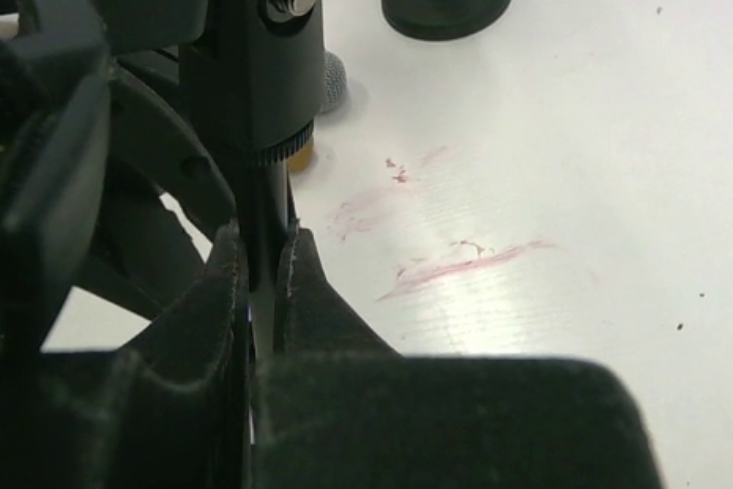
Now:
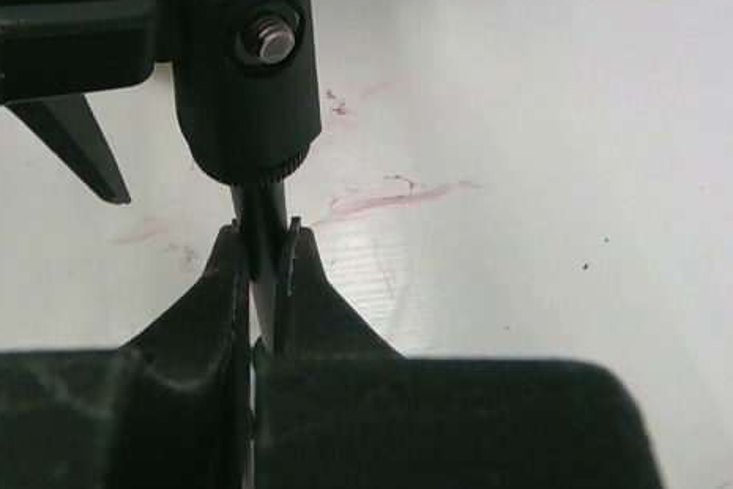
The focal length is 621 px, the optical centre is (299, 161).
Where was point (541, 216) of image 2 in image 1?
[623, 274]
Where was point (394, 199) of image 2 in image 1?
[462, 266]
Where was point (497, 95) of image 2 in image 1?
[563, 146]
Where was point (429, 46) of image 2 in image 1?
[487, 102]
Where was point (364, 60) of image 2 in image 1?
[422, 124]
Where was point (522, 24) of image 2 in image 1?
[584, 68]
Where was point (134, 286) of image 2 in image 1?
hidden
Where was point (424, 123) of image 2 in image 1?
[488, 183]
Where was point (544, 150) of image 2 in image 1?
[620, 201]
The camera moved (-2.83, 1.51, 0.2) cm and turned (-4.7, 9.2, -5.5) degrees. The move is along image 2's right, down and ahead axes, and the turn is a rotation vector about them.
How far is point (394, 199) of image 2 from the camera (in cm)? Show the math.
Same point in image 1: (462, 266)
Lens distortion: small
Without the rotation = (462, 266) rotated by (4.7, -9.2, 5.5) degrees = (350, 222)
Parallax in x = 350 - 394 = -44 px
Pixels from centre = 350 - 299 = 51 px
Depth = (focal length * move right - pixels from centre * move ahead) / parallax = (621 * (-2.83) - 51 * 0.2) / (-44) = (-1757.43 - 10.2) / (-44) = -1767.63 / (-44) = 40.2 cm
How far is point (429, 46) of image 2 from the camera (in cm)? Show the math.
Same point in image 1: (487, 102)
Lens distortion: small
Without the rotation = (487, 102) rotated by (4.7, -9.2, 5.5) degrees = (391, 66)
Parallax in x = 391 - 429 = -38 px
Pixels from centre = 391 - 299 = 92 px
Depth = (focal length * move right - pixels from centre * move ahead) / parallax = (621 * (-2.83) - 92 * 0.2) / (-38) = (-1757.43 - 18.4) / (-38) = -1775.83 / (-38) = 46.7 cm
